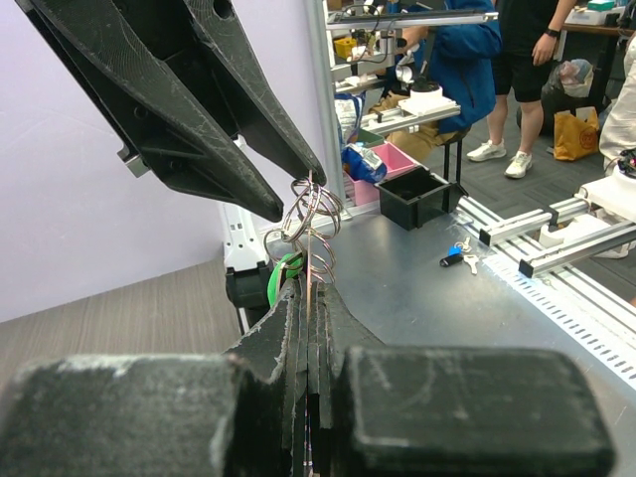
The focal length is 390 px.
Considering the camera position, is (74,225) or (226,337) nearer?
(226,337)

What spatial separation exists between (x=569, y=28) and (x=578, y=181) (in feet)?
3.132

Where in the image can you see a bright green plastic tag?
(280, 279)

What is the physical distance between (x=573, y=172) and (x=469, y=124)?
58.63 inches

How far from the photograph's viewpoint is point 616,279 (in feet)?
5.418

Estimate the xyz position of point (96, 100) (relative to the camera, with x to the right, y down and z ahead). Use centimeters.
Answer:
(-10.0, -6.3, 17.3)

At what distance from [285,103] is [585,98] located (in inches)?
110.97

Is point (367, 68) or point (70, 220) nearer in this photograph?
point (70, 220)

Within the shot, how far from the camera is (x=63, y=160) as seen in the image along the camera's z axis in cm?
71.8

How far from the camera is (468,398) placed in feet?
0.106

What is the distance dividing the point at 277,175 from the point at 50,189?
1.439ft

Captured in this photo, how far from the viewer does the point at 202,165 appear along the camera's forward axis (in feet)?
0.569

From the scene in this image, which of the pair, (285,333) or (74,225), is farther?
(74,225)

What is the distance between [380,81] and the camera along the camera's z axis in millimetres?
1649

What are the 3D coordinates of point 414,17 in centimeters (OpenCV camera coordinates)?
(20.7, -48.1, 83.3)

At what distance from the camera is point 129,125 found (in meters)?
0.171

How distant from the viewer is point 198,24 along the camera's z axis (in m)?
0.154

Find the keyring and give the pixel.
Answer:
(310,213)

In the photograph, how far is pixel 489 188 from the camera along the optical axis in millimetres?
2507
